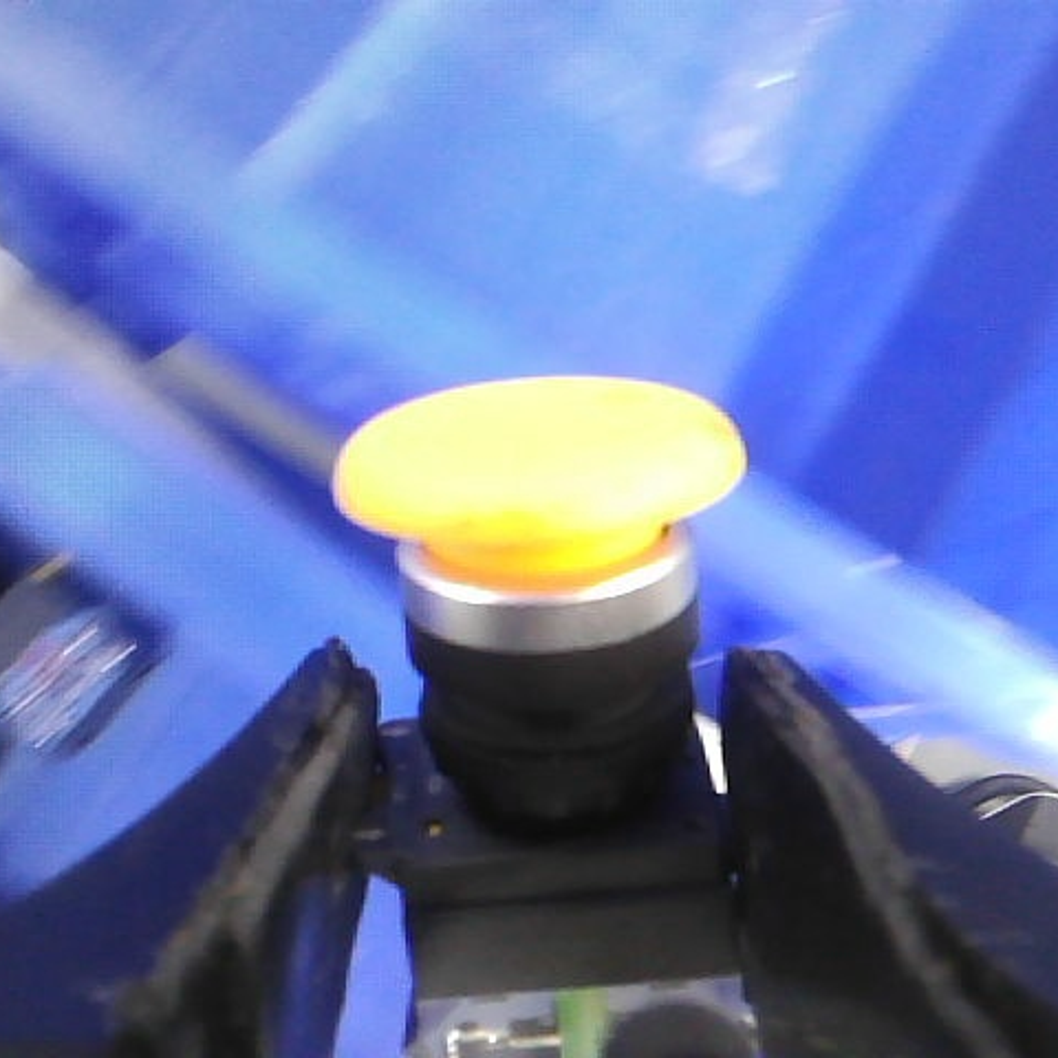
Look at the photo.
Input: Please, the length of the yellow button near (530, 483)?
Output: 3.5 cm.
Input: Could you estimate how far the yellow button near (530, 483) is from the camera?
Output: 8.6 cm.
